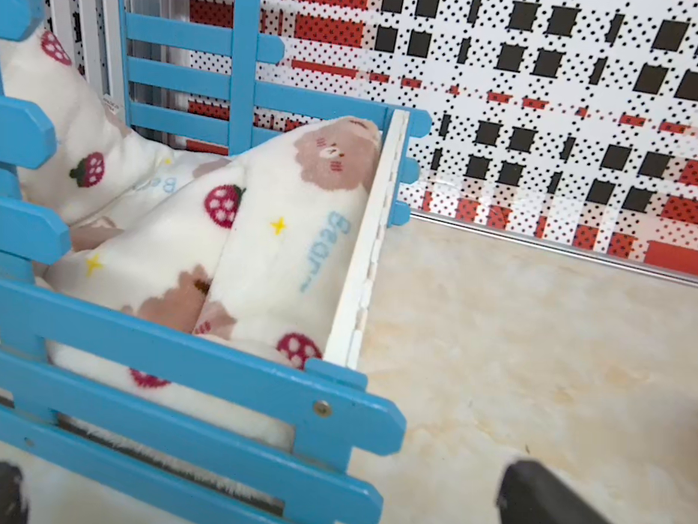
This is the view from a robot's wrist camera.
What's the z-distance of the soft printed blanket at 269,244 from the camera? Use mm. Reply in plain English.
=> In this image, the depth of the soft printed blanket at 269,244 is roughly 295 millimetres.
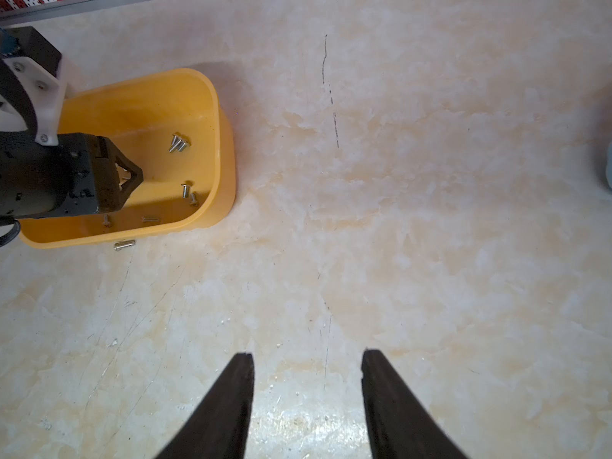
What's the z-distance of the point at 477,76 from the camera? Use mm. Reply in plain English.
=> In this image, the depth of the point at 477,76 is roughly 294 millimetres.
